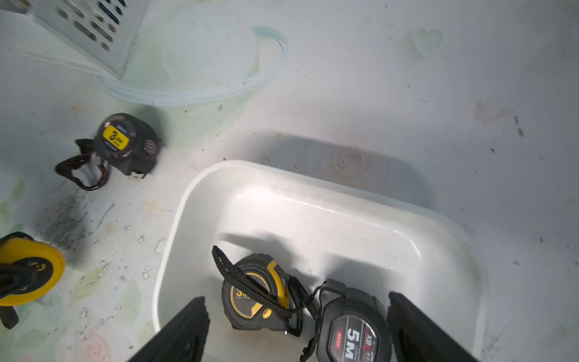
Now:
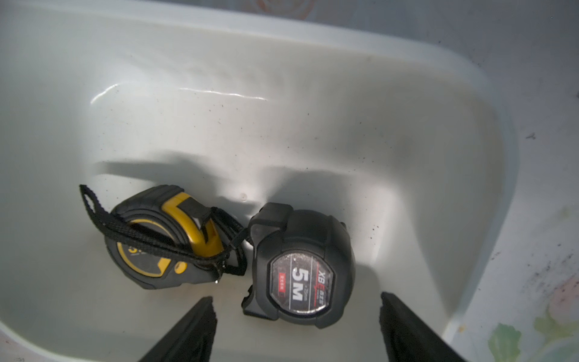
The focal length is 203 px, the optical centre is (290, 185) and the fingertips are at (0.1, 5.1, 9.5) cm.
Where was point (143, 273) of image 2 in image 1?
[239, 313]
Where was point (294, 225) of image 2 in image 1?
[350, 296]
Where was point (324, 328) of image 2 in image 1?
out of view
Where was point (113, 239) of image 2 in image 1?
[230, 284]
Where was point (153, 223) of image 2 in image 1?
[259, 277]
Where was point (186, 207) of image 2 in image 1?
[278, 270]
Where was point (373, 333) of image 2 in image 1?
out of view
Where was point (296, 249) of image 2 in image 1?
[352, 313]
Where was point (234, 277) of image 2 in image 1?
[292, 336]
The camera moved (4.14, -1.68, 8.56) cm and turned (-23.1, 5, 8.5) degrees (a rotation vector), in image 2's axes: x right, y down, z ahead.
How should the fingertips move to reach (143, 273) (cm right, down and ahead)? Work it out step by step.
In image 1: (239, 313)
Lens distortion: small
With the camera's turn undone = (239, 313) rotated by (23.1, -5, -8.5) degrees = (240, 225)
Parallax in x = 240 − 143 = 97 px
Pixels from centre = 240 − 290 = -50 px
Depth = (focal length × move right − pixels from centre × move ahead) ÷ parallax = (203 × 4.14 − (-50) × 8.56) ÷ 97 = (840.42 − (-428)) ÷ 97 = 1268.42 ÷ 97 = 13.1 cm
Right of the camera ≈ -9.5 cm
Down from the camera ≈ 5.3 cm
From the fingertips = (right, down, depth) − fingertips = (-9.5, 5.3, 13.1) − (0.1, 5.1, 9.5) = (-9.6, 0.2, 3.6) cm
Between the fingers? no
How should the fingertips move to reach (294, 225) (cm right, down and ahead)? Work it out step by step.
In image 1: (350, 296)
Lens distortion: small
With the camera's turn undone = (350, 296) rotated by (23.1, -5, -8.5) degrees = (334, 197)
Parallax in x = 334 − 294 = 40 px
Pixels from centre = 334 − 290 = 44 px
Depth = (focal length × move right − pixels from centre × move ahead) ÷ parallax = (203 × 4.14 − 44 × 8.56) ÷ 40 = (840.42 − 376.64) ÷ 40 = 463.78 ÷ 40 = 11.6 cm
Right of the camera ≈ 0.3 cm
Down from the camera ≈ 2.1 cm
From the fingertips = (right, down, depth) − fingertips = (0.3, 2.1, 11.6) − (0.1, 5.1, 9.5) = (0.2, -3.0, 2.1) cm
Between the fingers? no
